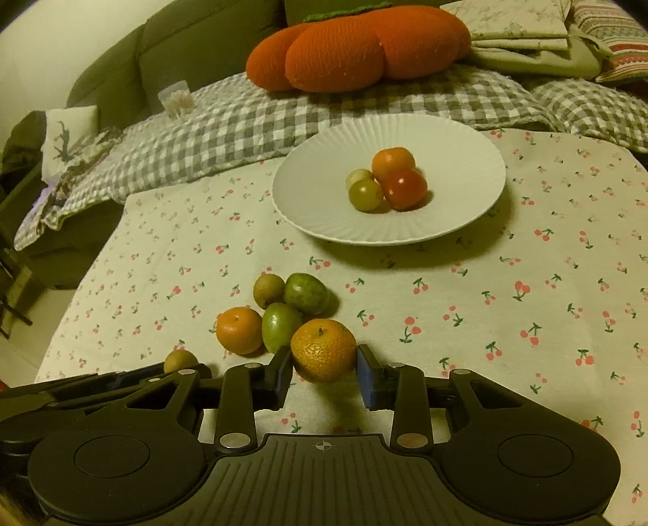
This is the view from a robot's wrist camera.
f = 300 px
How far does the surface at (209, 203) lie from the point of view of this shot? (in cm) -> 36.4
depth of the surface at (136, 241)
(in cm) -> 36.3
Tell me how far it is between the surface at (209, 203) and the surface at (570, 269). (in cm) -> 39.7
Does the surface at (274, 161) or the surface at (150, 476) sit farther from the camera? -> surface at (274, 161)
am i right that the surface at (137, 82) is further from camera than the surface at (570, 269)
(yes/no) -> yes
